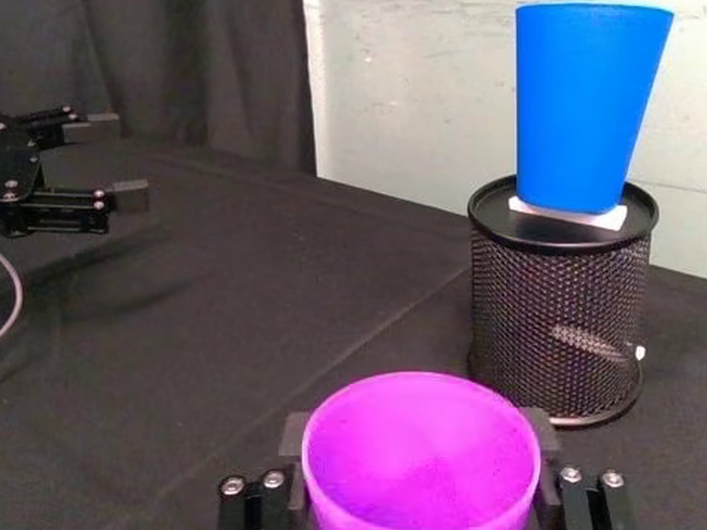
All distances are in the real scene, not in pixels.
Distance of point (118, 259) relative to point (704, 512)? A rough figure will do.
About 42 centimeters
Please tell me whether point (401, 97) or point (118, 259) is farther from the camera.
Point (401, 97)
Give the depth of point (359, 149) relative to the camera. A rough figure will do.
About 98 centimeters
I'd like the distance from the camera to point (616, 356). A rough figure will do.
About 26 centimeters
